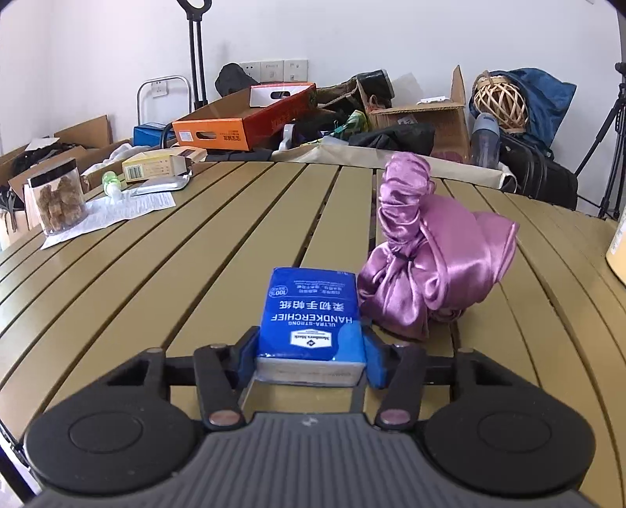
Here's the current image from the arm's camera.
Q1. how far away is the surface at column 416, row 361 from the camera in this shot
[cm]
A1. It's roughly 8.7 centimeters from the lens.

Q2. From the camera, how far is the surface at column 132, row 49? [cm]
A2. I'd say 86.0 centimeters.

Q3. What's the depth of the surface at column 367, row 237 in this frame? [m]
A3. It's roughly 0.280 meters from the lens.

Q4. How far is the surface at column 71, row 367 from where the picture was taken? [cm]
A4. It's roughly 13.7 centimeters from the lens.

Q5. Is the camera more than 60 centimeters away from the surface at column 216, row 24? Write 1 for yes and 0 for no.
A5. 1

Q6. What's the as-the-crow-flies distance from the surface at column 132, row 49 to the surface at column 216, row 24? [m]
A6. About 0.443 meters, straight-line.

